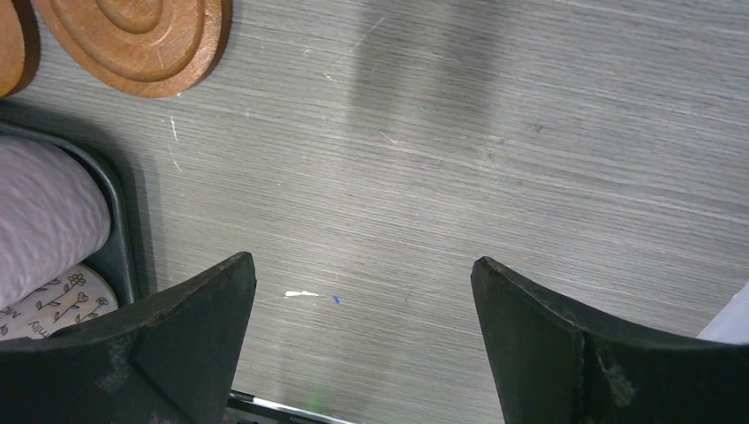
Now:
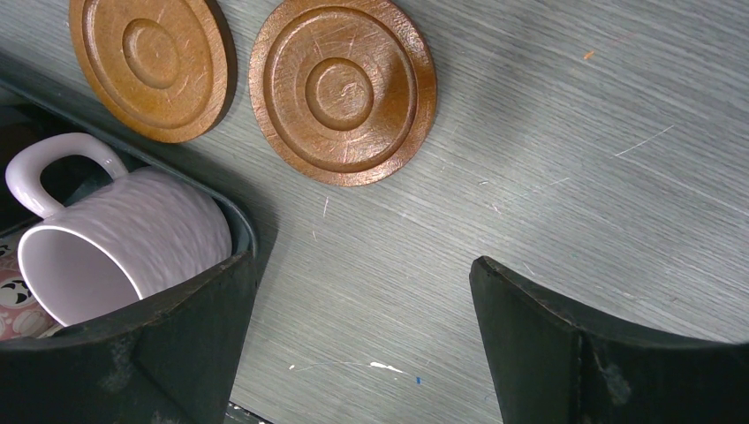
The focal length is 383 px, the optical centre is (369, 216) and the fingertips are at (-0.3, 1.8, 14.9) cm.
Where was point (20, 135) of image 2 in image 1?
out of view
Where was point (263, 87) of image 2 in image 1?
[51, 5]
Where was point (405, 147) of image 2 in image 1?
[209, 30]
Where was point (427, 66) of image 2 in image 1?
out of view
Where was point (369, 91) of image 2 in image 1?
out of view
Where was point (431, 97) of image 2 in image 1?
out of view
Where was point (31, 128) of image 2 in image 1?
out of view
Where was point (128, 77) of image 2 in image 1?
out of view
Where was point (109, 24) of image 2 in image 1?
out of view
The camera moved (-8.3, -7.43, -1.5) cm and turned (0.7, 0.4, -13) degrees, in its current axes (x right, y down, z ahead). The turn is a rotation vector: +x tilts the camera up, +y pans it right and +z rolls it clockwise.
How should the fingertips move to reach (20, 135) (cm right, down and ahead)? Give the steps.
Same point in image 1: out of view, so can't triangulate
Estimated depth: about 24.5 cm
Right of the camera: about -22.6 cm
Down from the camera: about -5.3 cm
Offset = (right, down, depth) - fingertips = (-22.6, -5.3, 24.5) - (-0.3, 1.8, 14.9) = (-22.3, -7.1, 9.6) cm
Between the fingers? no
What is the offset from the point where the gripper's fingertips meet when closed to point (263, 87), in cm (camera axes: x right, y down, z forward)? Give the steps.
Same point in image 1: (51, 5)
Lens distortion: small
With the camera's turn undone = (51, 5) rotated by (-0.7, -0.4, 13) degrees = (104, -56)
Shift in x = 104 - 263 = -159 px
Pixels from centre = 104 - 369 = -265 px
Depth = (focal length * move right - pixels from centre * move ahead) / shift = (383 * (-8.3) - (-265) * (-1.5)) / (-159) = (-3178.9 - 397.5) / (-159) = -3576.4 / (-159) = 22.5 cm
Right of the camera = (x - centre x) * depth / focal length = (263 - 369) * 22.5 / 383 = -6.2 cm
Down from the camera = (y - centre y) * depth / focal length = (87 - 216) * 22.5 / 383 = -7.6 cm
Offset = (right, down, depth) - fingertips = (-6.2, -7.6, 22.5) - (-0.3, 1.8, 14.9) = (-5.9, -9.4, 7.6) cm
Between the fingers? no
